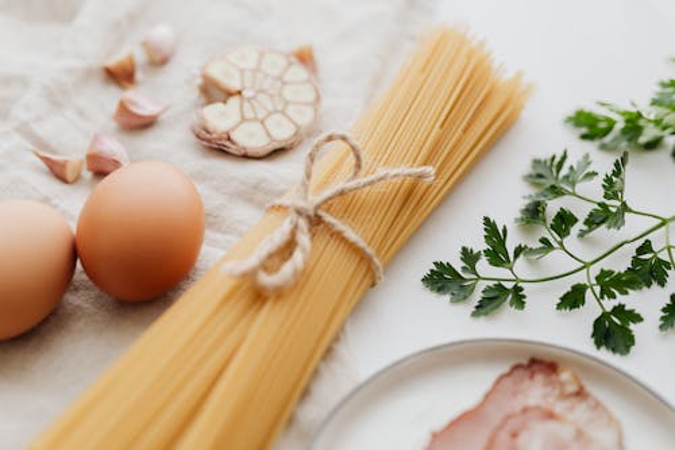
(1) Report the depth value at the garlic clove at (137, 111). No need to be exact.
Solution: 55 cm, roughly.
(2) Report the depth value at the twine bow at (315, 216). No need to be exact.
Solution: 47 cm, roughly.
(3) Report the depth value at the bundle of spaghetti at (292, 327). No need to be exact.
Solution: 45 cm, roughly.
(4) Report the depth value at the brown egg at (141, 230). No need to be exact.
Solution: 46 cm, roughly.
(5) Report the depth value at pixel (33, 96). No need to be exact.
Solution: 55 cm, roughly.
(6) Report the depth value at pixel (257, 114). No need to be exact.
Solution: 55 cm, roughly.
